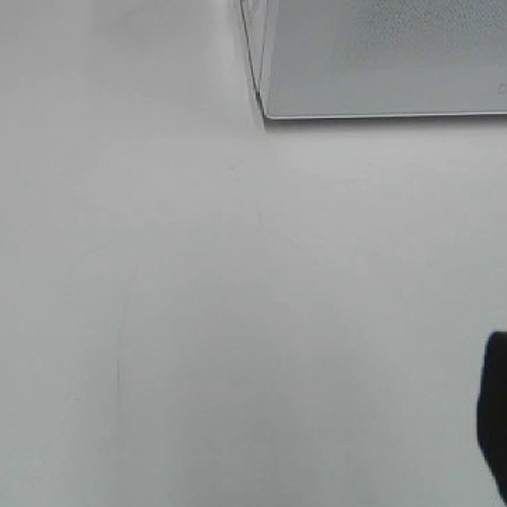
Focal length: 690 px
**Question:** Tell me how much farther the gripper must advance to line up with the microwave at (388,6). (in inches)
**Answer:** 14.6

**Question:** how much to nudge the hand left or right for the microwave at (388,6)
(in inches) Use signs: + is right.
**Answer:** 5.2

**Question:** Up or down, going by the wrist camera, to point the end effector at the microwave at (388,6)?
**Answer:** up

